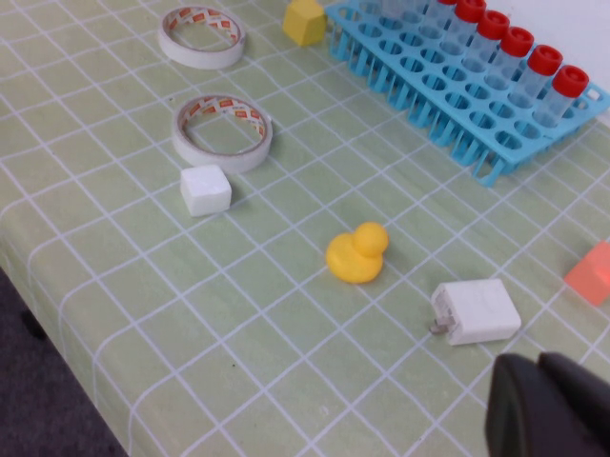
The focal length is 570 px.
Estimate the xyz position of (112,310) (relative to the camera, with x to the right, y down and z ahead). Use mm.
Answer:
(-133, 55, 417)

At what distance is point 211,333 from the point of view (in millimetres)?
421

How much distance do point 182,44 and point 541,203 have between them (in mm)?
411

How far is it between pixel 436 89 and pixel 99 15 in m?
0.369

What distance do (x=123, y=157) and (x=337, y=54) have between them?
28.8 cm

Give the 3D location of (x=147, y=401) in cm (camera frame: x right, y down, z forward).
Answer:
(-9.9, 11.0, 38.1)

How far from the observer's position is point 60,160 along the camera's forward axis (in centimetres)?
49.5

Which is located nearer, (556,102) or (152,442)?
(152,442)

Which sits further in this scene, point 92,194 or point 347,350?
point 92,194

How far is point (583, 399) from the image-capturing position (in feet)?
0.304

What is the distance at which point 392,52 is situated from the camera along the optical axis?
0.622 meters

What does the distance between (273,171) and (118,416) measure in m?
0.251

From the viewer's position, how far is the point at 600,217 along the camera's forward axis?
23.22 inches

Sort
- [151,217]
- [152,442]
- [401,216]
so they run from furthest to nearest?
[401,216], [151,217], [152,442]

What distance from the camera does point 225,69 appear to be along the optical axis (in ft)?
2.017

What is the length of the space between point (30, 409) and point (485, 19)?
993 mm

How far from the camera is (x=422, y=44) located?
622 mm

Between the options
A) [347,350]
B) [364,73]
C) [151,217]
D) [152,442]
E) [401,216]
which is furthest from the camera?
[364,73]

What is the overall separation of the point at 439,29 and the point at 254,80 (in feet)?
0.694

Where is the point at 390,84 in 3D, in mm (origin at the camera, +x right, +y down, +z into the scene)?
(103, -168, 641)

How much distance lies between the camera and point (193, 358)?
15.99 inches

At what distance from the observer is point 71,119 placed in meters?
0.527

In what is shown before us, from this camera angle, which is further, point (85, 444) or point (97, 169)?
point (85, 444)
